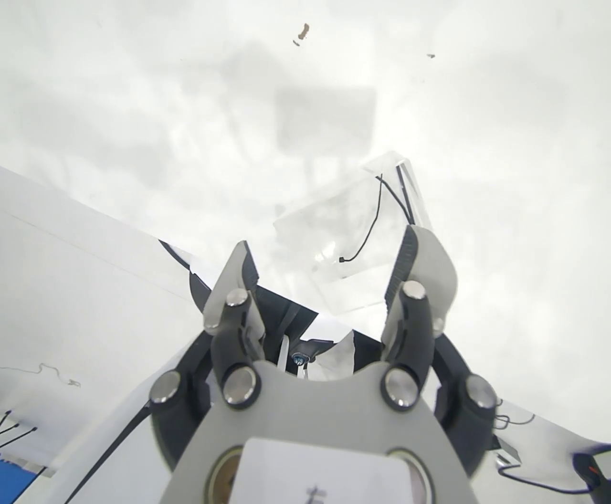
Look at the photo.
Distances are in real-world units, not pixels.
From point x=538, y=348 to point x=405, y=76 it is 27.5 cm.
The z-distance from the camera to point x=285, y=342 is 64.3 cm.
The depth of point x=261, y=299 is 65.5 cm.
